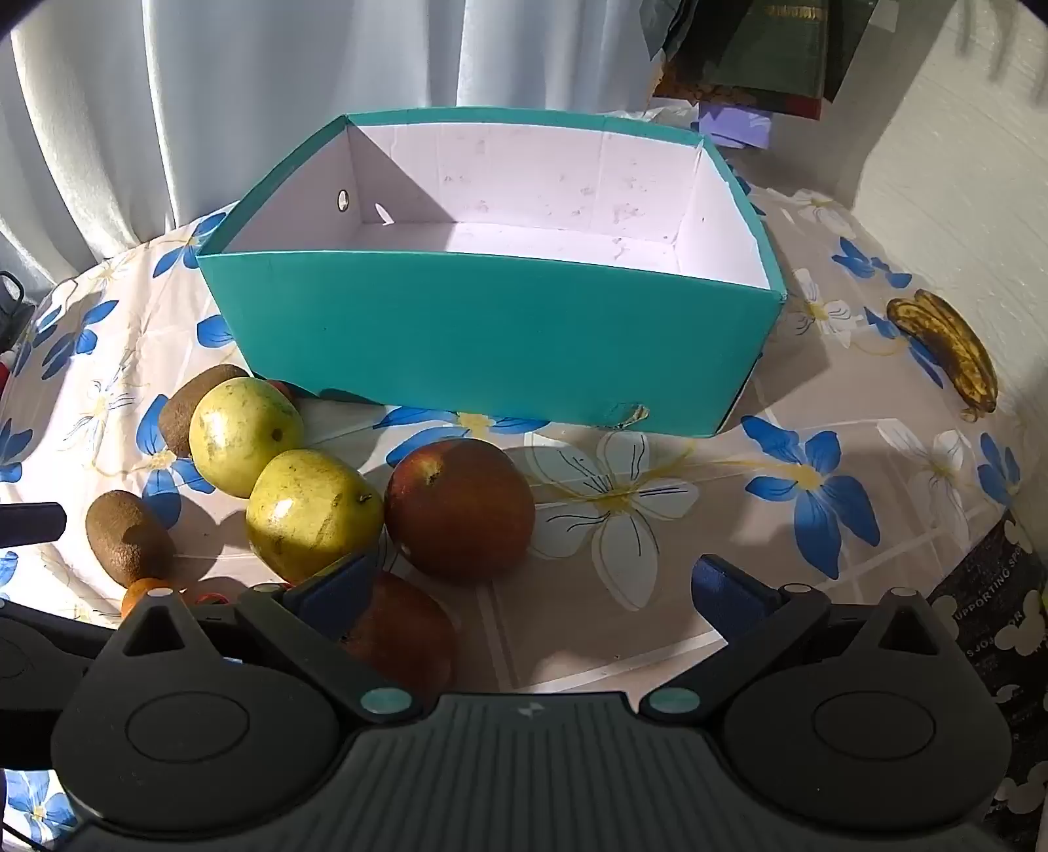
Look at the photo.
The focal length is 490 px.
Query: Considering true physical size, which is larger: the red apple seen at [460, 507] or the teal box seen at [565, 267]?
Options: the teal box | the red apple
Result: the teal box
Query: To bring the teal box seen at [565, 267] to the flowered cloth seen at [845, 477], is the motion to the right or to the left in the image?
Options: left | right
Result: right
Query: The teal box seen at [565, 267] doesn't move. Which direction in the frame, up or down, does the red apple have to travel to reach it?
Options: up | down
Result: up
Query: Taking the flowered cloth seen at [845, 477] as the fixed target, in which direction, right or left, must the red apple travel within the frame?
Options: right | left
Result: right
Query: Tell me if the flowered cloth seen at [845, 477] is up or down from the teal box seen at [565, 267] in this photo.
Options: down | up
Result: down
